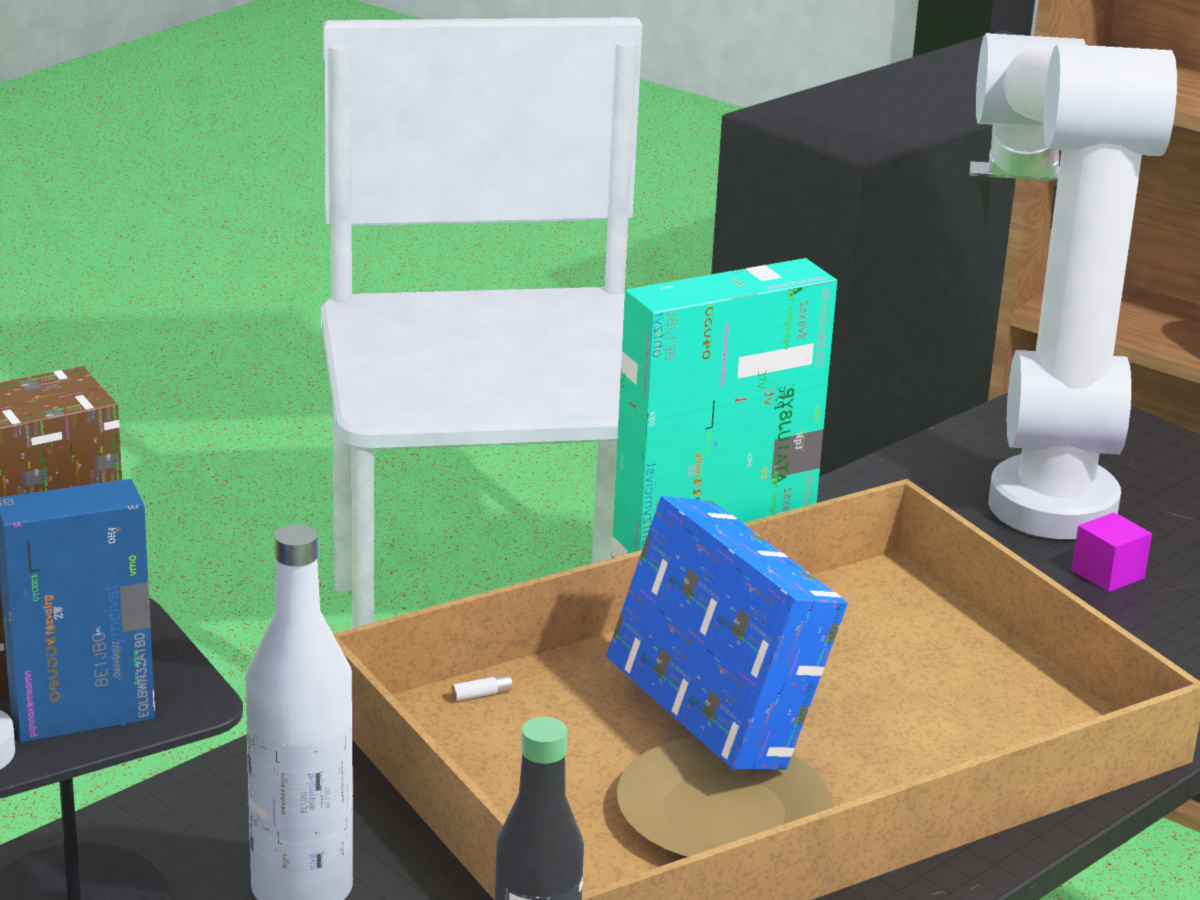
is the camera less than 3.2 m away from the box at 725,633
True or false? true
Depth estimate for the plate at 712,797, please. Roughly 1.98 m from the viewpoint.
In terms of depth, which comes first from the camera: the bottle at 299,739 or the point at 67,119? Closer: the bottle at 299,739
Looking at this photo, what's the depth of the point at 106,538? Roughly 1.64 m from the viewpoint.
